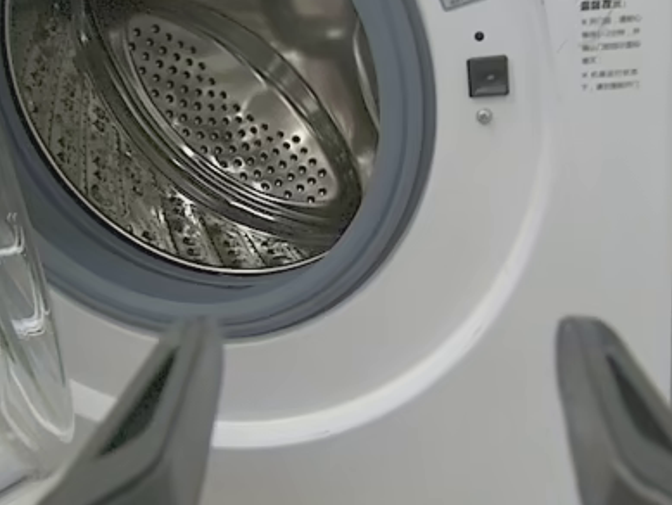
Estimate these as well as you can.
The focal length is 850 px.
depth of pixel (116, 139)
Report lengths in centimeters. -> 93.7 cm
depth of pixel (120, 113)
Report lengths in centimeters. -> 95.2 cm
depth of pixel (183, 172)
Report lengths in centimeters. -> 97.5 cm
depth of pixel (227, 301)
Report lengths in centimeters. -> 58.4 cm
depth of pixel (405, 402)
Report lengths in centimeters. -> 56.0 cm
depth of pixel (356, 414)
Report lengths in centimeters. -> 58.3 cm
